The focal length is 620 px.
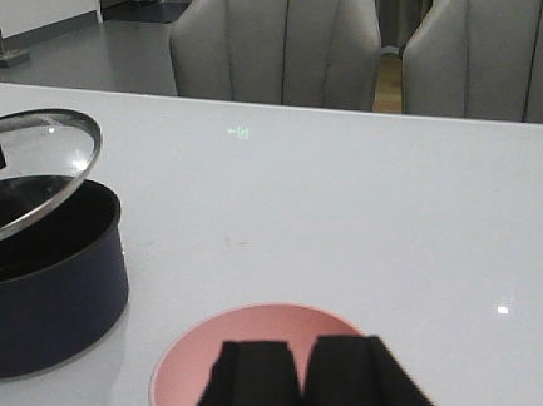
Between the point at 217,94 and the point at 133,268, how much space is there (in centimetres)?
92.9

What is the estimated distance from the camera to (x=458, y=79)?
48.00 inches

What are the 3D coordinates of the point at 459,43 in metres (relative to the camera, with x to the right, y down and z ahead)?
(0.366, -0.311, 1.204)

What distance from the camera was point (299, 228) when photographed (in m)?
0.621

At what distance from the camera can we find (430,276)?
53.4cm

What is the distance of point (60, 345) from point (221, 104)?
1.940 ft

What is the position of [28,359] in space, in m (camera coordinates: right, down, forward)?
(-0.171, 0.110, 0.439)

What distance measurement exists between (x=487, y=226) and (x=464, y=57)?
70.4 cm

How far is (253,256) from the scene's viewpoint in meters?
0.577

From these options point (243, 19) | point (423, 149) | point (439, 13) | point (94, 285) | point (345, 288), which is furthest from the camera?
point (243, 19)

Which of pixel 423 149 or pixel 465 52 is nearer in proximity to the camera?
pixel 423 149

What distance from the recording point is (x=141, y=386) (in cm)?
43.3

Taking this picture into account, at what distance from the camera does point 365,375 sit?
0.096m

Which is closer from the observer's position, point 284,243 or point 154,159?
point 284,243

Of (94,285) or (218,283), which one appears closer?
(94,285)

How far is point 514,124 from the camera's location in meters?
0.843

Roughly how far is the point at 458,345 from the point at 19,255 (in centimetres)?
38.6

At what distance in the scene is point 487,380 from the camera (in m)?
0.422

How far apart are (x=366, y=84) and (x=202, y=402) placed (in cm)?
121.8

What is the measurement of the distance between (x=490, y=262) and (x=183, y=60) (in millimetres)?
998

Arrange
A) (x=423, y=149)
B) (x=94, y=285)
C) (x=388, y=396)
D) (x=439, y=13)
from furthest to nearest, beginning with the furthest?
(x=439, y=13), (x=423, y=149), (x=94, y=285), (x=388, y=396)

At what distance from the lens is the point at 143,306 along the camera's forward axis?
516 millimetres

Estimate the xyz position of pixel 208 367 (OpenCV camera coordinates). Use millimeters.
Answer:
(-40, 104, 390)
